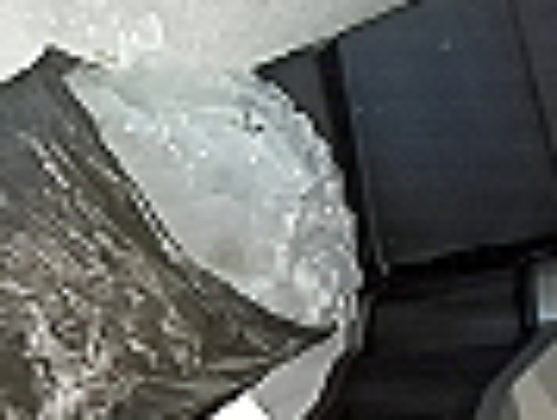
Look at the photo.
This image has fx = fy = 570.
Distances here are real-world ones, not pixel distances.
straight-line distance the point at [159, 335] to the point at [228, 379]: 0.046 meters
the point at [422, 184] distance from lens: 0.516 meters
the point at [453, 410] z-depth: 0.308 meters
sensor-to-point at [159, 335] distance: 0.283 meters
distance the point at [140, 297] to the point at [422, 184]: 0.314 meters
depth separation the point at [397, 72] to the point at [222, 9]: 0.367 meters
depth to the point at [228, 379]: 0.303 meters
